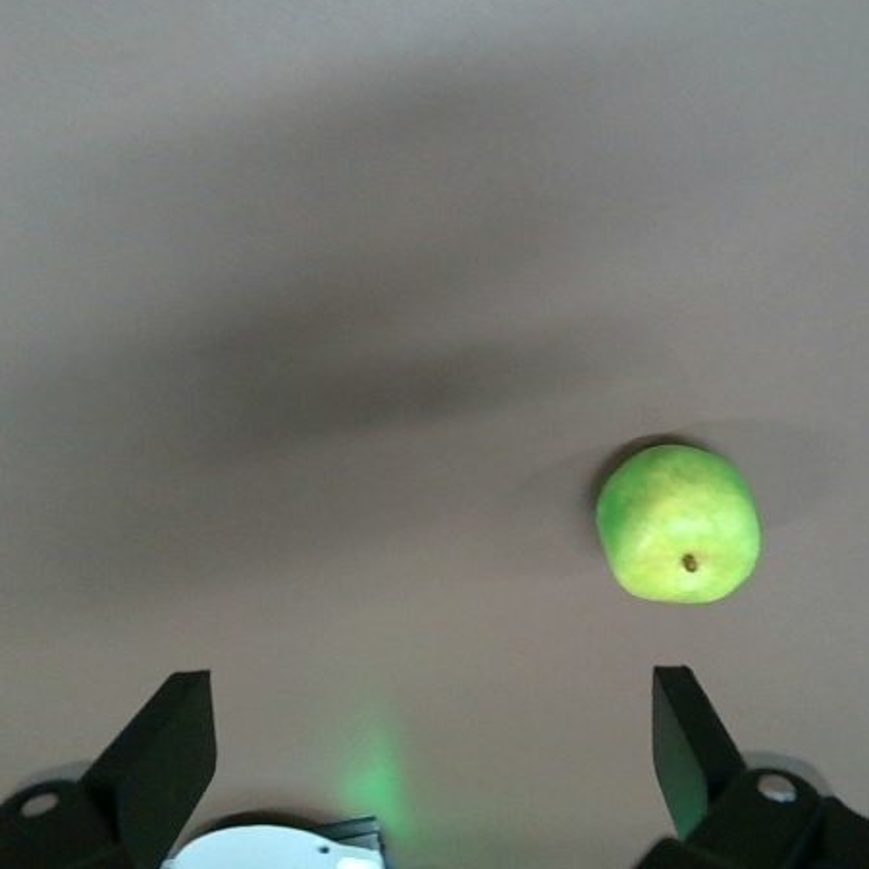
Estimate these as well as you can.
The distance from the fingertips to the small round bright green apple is 0.216m.
